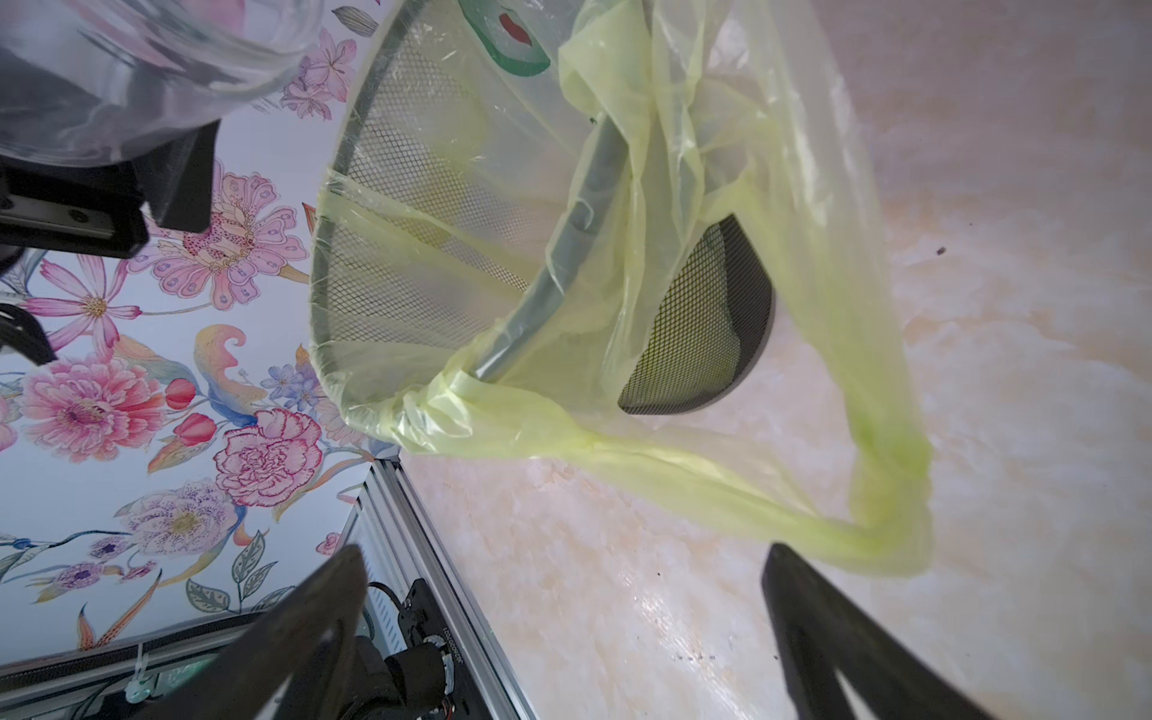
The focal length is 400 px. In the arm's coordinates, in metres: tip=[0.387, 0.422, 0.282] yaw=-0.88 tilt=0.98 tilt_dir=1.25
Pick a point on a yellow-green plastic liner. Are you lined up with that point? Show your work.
Yellow-green plastic liner: at (685, 473)
Going straight down, the gripper lands at: (794, 518)
Error right in the picture ≈ 0.011 m, ignoring height (the point only appears left of the landing spot because of the viewpoint)
Error up in the picture ≈ 0.022 m
Picture right, in the arm's axes = (cos(yaw), sin(yaw)) = (cos(-0.88), sin(-0.88)) = (0.637, -0.771)
Picture up, in the arm's axes = (-sin(yaw), cos(yaw)) = (0.771, 0.637)
Move = error right * picture right + error up * picture up = 0.011 * (0.637, -0.771) + 0.022 * (0.771, 0.637) = (0.024, 0.006) m
Goal = tip + move = (0.387, 0.422) + (0.024, 0.006) = (0.411, 0.428) m
Length of the move = sqrt(0.024^2 + 0.006^2) = 0.025 m
Lined up (within 0.02 m)? 0.025 >= 0.02, so no
